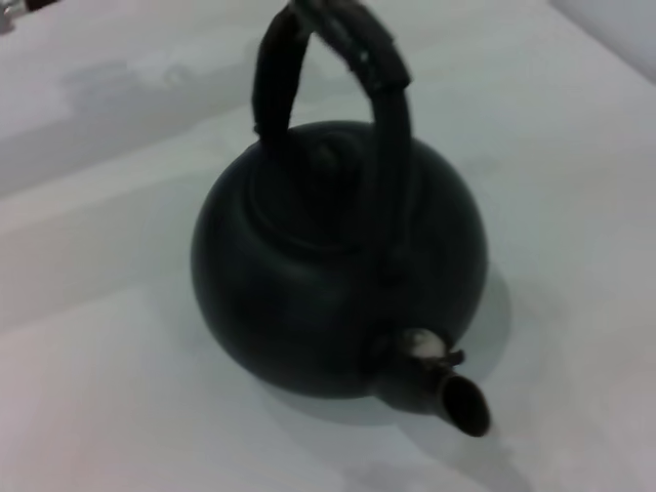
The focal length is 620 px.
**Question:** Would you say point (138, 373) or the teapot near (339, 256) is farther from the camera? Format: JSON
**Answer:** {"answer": "point (138, 373)"}

